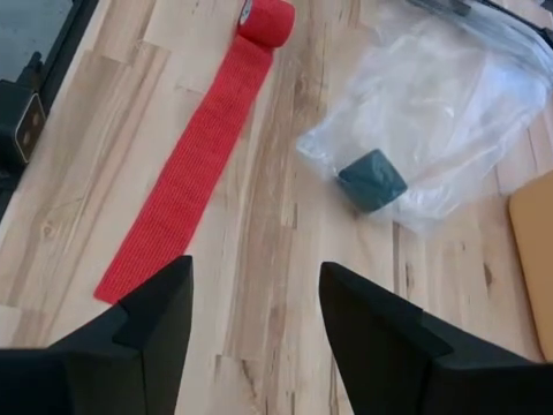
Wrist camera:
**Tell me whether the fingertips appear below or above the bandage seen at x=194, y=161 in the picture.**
Below.

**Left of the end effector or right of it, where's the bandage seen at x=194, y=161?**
left

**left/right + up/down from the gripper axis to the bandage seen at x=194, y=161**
40 millimetres to the left, 25 millimetres down.

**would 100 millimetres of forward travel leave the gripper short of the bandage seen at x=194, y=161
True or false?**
True.

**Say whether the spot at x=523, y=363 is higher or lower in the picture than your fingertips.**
Lower.

